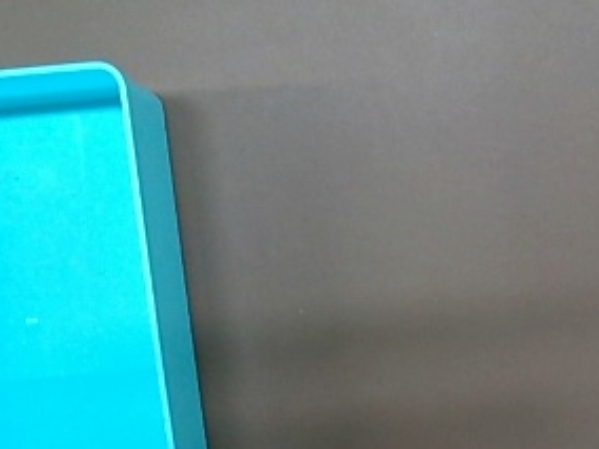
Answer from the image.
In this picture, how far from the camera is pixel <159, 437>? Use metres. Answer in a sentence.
From the lens, pixel <159, 437> is about 0.59 metres away.

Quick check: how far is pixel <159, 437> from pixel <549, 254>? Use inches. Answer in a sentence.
In the real scene, pixel <159, 437> and pixel <549, 254> are separated by 12 inches, point to point.

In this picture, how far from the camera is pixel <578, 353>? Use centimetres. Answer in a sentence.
Pixel <578, 353> has a depth from the camera of 55 centimetres.

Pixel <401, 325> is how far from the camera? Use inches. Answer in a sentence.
Pixel <401, 325> sits 22 inches from the camera.

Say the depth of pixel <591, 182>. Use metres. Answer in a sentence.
The depth of pixel <591, 182> is 0.53 metres.

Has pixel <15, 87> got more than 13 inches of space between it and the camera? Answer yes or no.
yes

